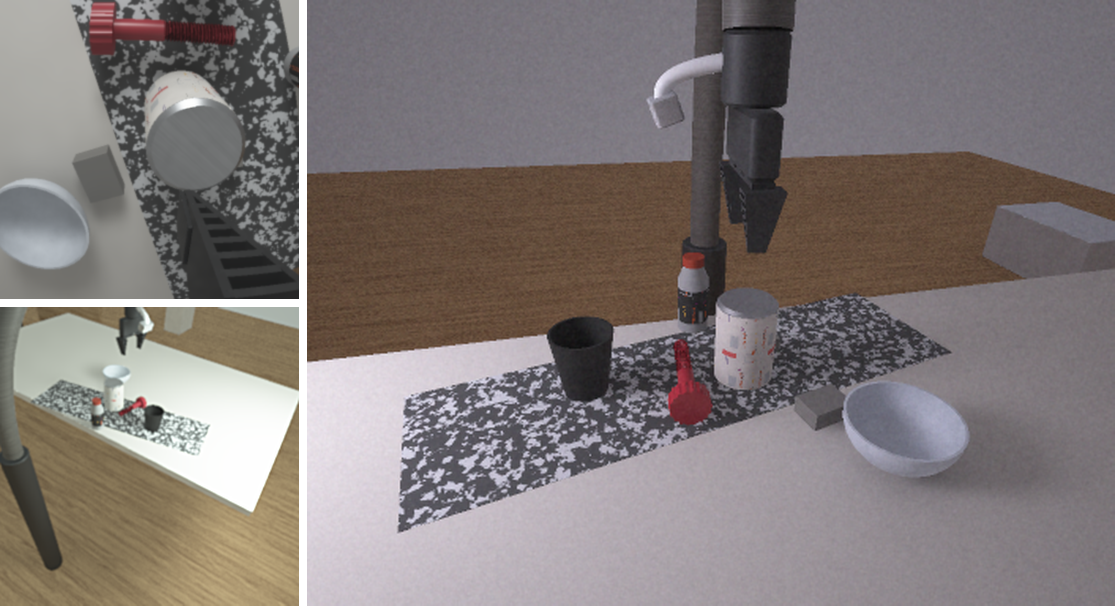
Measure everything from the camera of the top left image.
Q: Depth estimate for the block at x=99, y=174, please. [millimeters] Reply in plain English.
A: The camera is separated from the block at x=99, y=174 by 334 millimeters.
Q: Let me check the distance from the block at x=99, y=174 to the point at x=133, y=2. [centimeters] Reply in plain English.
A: The block at x=99, y=174 and the point at x=133, y=2 sit about 17.8 centimeters from each other.
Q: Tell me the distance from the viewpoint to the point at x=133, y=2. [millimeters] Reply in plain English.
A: The range from the camera to the point at x=133, y=2 is 282 millimeters.
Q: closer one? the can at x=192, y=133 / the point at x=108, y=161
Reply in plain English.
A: Depth-wise, of the can at x=192, y=133 and the point at x=108, y=161, the nearer is the can at x=192, y=133.
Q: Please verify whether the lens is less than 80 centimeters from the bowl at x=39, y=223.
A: yep
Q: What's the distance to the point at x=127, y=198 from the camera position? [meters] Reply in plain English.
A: The range from the camera to the point at x=127, y=198 is 0.373 meters.
